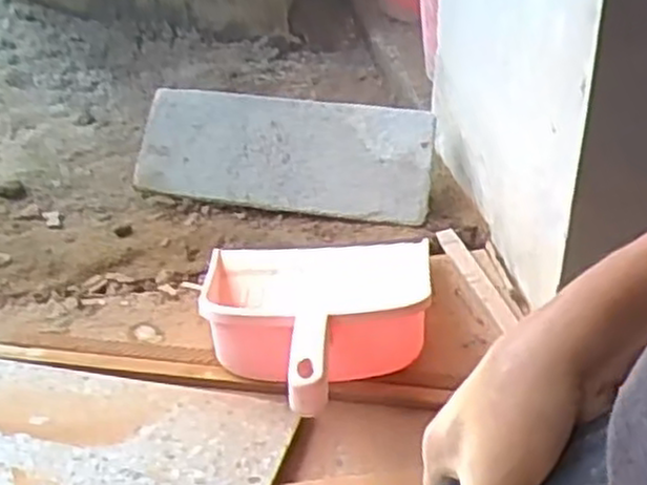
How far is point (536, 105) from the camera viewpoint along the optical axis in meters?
0.69

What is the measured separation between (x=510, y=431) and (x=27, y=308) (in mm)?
590

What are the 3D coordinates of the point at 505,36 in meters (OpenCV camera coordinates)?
(0.176, -0.199, 0.769)

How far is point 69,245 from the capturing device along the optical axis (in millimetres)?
884

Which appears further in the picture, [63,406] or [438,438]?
[63,406]

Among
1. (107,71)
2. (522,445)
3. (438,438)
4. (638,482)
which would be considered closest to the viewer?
(638,482)

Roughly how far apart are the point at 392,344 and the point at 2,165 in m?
0.62

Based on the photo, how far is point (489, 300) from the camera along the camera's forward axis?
772 millimetres

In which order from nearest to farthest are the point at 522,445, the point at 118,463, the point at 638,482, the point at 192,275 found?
the point at 638,482
the point at 522,445
the point at 118,463
the point at 192,275

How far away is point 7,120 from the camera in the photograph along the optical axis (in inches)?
44.42

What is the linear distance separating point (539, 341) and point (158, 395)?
1.320 feet

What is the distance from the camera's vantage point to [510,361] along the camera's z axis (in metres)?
0.36

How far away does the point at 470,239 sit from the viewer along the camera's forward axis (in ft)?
2.81

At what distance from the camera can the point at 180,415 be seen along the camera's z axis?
2.150ft

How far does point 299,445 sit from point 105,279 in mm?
314

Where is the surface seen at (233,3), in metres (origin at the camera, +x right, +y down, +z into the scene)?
(-0.141, -0.377, 1.282)

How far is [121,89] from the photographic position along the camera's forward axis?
1218 millimetres

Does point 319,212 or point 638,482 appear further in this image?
point 319,212

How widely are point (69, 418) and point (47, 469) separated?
0.06m

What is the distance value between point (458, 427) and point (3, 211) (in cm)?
72.6

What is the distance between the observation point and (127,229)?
35.47 inches

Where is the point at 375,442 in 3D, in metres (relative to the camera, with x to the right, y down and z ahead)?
(0.041, 0.159, 0.641)

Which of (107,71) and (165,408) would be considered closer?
(165,408)
